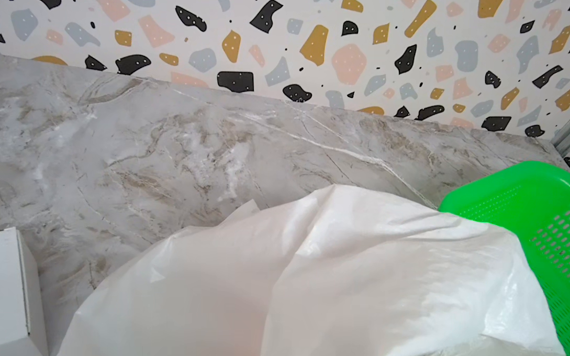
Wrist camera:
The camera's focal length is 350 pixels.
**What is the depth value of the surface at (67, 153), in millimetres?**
398

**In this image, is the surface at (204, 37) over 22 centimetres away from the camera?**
yes

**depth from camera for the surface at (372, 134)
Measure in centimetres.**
58.2

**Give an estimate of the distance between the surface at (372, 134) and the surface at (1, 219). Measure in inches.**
19.3

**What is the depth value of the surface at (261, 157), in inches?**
18.8

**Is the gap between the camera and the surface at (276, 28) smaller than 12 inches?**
no

